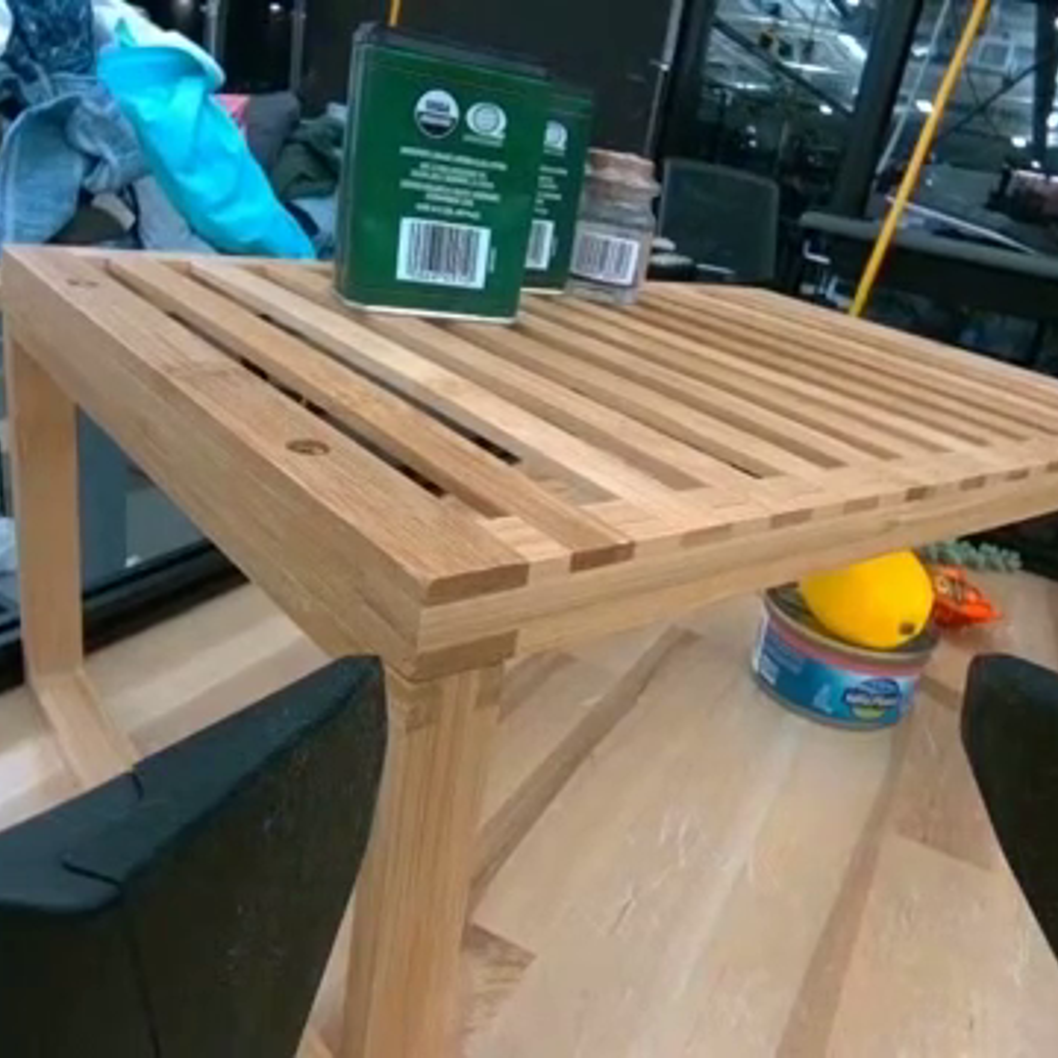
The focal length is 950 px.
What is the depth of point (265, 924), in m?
0.076
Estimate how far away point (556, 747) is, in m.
0.392
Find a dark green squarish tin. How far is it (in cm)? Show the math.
Pixel: (445, 130)
Edge pixels: (346, 163), (536, 185)
Span in the image = sqrt((536 - 346)**2 + (185 - 163)**2) = 191 px
Real span ~ 6.0 cm
Depth = focal length * real span / span in the image = 950 * 6.0 / 191 = 29.8 cm
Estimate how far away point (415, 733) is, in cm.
14.9
